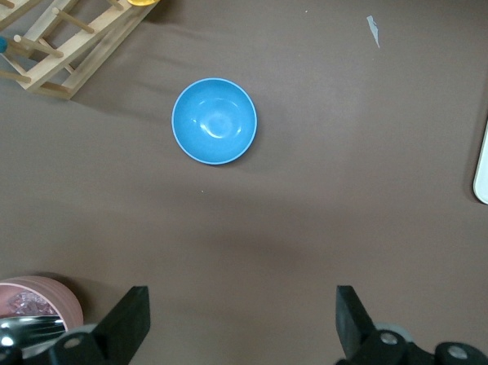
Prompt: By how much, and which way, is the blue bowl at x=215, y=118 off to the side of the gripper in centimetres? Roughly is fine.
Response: Left 7 cm

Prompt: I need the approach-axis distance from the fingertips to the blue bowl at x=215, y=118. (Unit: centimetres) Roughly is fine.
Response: 38 cm

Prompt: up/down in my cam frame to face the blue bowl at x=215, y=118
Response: Up

